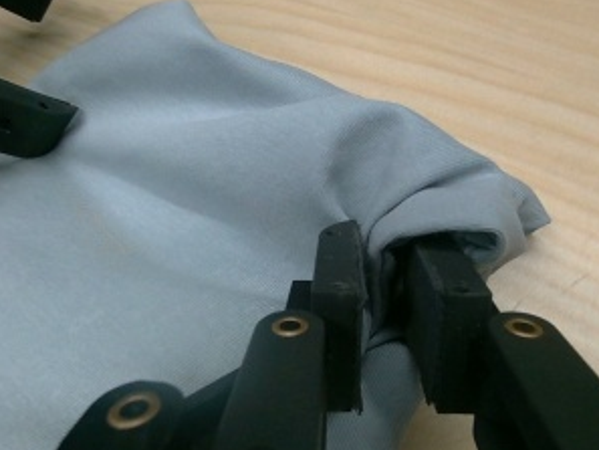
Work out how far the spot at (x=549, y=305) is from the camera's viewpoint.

about 11.5 cm

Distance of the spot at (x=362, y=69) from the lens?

about 17.1 cm

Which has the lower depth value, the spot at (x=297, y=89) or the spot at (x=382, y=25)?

the spot at (x=297, y=89)

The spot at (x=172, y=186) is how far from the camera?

about 13.4 cm

